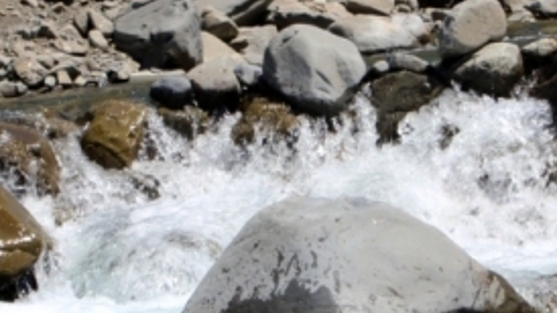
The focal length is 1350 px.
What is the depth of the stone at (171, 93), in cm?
1039.8
